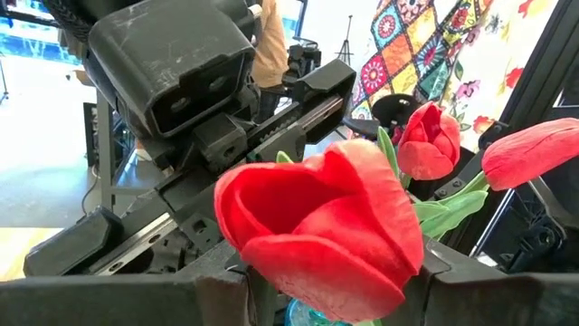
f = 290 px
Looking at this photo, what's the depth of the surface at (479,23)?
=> about 205 cm
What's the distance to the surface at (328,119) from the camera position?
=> about 19 cm
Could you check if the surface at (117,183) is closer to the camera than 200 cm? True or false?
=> true
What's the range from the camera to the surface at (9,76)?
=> about 316 cm
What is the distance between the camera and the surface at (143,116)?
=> about 11 cm
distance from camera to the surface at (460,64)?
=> about 217 cm
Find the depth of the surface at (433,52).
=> about 238 cm
